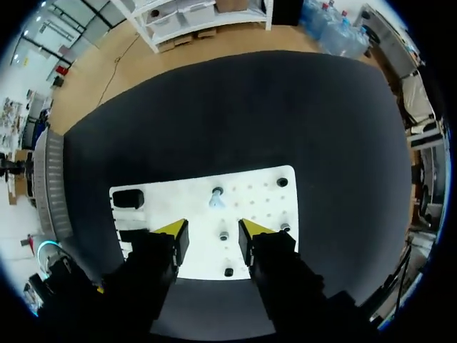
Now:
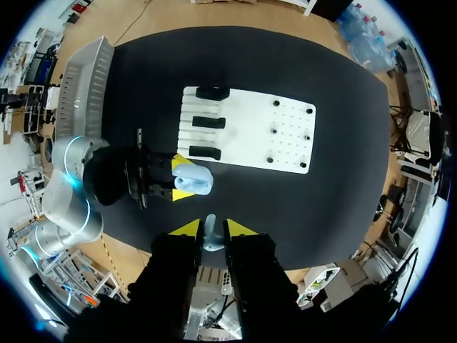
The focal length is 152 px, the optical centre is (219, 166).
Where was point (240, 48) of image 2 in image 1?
[157, 112]
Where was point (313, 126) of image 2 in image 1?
[296, 203]
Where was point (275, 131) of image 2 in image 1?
[226, 236]
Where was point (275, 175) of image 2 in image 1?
[246, 282]
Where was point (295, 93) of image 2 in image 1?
[252, 156]
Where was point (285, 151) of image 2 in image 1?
hidden
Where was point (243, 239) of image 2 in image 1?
on the gripper
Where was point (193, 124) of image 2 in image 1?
[122, 239]
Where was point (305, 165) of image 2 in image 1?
hidden
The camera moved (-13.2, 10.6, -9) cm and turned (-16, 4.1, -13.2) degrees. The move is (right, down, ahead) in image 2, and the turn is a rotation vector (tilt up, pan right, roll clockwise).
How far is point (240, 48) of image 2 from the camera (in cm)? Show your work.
In image 1: (157, 112)
Lens distortion: too large to triangulate
Estimated depth: about 26.6 cm
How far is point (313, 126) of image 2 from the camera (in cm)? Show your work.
In image 1: (296, 203)
Lens distortion: too large to triangulate
Estimated depth: about 27.9 cm
